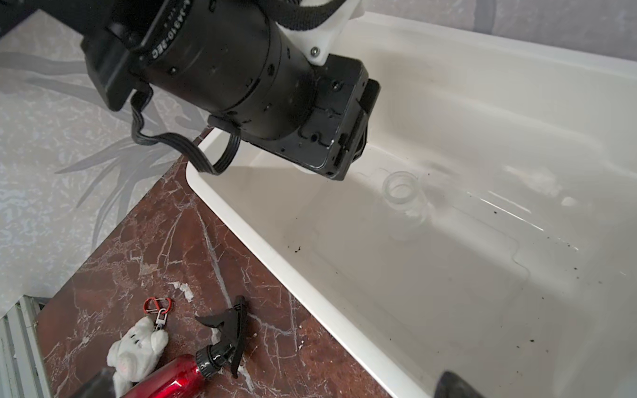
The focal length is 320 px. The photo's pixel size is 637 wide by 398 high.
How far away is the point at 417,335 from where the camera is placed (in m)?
0.335

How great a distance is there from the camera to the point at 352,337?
0.618ft

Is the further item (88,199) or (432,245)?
(88,199)

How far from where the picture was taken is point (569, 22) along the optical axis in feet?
1.332

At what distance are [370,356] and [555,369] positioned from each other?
210 millimetres

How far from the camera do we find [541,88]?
0.254 meters

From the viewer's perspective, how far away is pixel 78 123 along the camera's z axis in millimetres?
480

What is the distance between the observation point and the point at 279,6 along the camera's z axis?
0.135 m

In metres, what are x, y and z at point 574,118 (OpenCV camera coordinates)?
(0.175, -0.053, 0.255)

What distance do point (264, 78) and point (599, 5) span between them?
1.336 feet

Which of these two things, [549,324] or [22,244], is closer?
[549,324]

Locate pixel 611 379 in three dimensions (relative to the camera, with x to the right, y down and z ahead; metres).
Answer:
(0.127, 0.075, 0.162)

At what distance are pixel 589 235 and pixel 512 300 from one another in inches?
3.31

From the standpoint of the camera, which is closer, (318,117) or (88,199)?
(318,117)

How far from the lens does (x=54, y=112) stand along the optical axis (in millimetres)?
449

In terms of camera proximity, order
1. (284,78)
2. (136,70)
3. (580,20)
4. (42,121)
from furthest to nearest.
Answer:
(42,121), (580,20), (284,78), (136,70)

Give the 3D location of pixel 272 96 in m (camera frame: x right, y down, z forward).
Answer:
(-0.025, -0.049, 0.164)

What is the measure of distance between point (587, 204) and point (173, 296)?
467 millimetres

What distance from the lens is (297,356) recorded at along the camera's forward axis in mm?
356

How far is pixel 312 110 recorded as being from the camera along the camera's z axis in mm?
201

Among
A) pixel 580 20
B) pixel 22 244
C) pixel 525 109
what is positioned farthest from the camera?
pixel 22 244

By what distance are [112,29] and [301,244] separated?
0.345 metres

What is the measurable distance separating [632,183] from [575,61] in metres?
0.095
